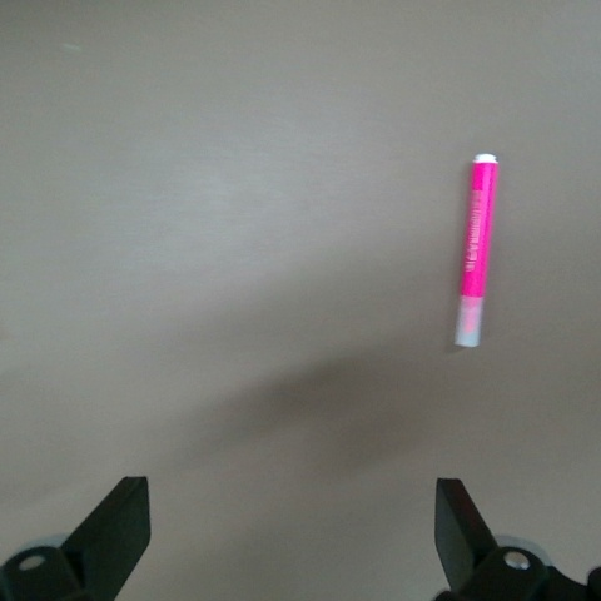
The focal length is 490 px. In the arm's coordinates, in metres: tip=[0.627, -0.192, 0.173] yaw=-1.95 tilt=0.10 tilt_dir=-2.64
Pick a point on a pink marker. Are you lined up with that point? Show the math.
Pink marker: pixel (486, 165)
Going straight down, the gripper lands at: (291, 357)
Gap right in the image ~ 0.136 m
Gap up in the image ~ 0.129 m
Image right, in the arm's axes = (cos(yaw), sin(yaw)) = (cos(-1.95), sin(-1.95)) = (-0.370, -0.929)
Image up, in the arm's axes = (-sin(yaw), cos(yaw)) = (0.929, -0.370)
Move = gap right * image right + gap up * image up = 0.136 * (-0.370, -0.929) + 0.129 * (0.929, -0.370) = (0.070, -0.174) m
New position = tip + move = (0.627, -0.192) + (0.070, -0.174) = (0.697, -0.366) m
Distance to move = sqrt(0.070**2 + (-0.174)**2) = 0.188 m
Lined up (within 0.02 m)? 0.188 >= 0.02, so no
